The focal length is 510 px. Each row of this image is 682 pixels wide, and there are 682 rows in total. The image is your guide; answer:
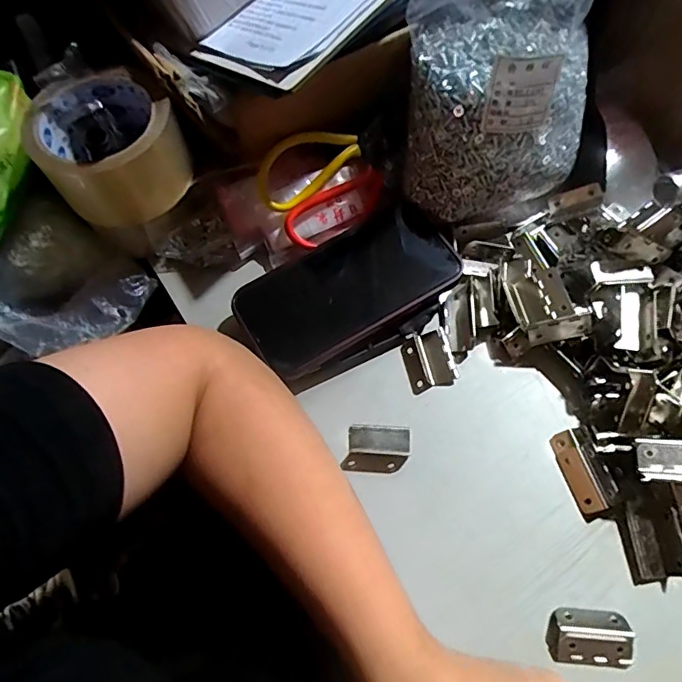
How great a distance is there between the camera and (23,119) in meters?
0.332

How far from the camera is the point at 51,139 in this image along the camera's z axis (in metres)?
0.340

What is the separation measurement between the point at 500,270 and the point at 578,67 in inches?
5.54

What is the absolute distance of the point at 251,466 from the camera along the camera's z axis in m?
0.278

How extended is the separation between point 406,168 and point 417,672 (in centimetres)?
32.7

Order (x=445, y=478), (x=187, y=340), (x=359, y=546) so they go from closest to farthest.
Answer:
(x=359, y=546), (x=187, y=340), (x=445, y=478)

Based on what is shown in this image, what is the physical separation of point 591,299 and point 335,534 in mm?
236

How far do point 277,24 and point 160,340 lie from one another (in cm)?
21.4

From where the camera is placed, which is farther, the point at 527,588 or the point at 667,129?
the point at 667,129

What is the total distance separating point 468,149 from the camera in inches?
13.69

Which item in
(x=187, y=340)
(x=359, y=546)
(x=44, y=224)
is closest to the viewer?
(x=359, y=546)

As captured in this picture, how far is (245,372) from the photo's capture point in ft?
0.976

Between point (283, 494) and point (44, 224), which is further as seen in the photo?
point (44, 224)

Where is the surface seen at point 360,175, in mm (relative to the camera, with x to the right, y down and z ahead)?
(15, -130, 399)

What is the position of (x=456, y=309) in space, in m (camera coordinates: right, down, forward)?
(0.088, -0.024, 0.386)

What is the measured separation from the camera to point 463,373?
368mm

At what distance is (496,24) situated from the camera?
331 mm

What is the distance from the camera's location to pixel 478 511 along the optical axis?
332 millimetres

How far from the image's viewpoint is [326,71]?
0.330 meters

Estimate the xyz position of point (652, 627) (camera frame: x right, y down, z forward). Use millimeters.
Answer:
(184, 169, 301)

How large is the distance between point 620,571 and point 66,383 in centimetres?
33.3

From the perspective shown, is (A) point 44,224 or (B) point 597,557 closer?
(B) point 597,557

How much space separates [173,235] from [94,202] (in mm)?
72
